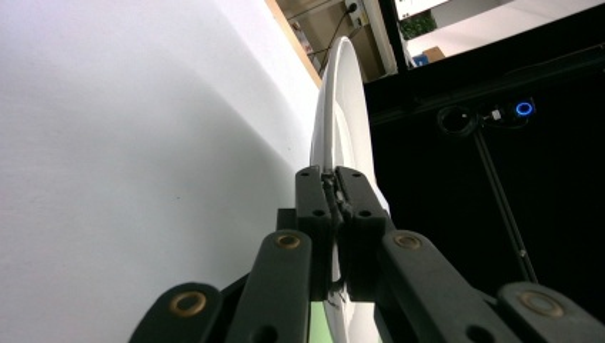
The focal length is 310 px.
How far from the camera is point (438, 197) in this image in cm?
86.0

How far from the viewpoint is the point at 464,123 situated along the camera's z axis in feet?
2.741

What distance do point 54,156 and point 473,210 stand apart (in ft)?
2.921

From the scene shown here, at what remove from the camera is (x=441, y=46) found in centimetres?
133.3

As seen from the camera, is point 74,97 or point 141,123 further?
point 141,123

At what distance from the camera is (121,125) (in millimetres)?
138

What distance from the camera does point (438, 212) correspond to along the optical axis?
0.856m

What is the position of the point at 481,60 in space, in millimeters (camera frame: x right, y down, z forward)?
(479, -297, 823)

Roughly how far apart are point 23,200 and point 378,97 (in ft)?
3.178

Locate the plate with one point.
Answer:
(341, 107)

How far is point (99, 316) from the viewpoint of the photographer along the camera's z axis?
0.363ft

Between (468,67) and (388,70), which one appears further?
(388,70)

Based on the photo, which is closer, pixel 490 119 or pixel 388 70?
pixel 490 119

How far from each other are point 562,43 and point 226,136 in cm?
91.1

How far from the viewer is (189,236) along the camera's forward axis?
0.525 feet

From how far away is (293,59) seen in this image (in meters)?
0.398

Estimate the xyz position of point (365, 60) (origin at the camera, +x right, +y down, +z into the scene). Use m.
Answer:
(0.233, -0.408, 1.137)

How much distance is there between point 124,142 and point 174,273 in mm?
65
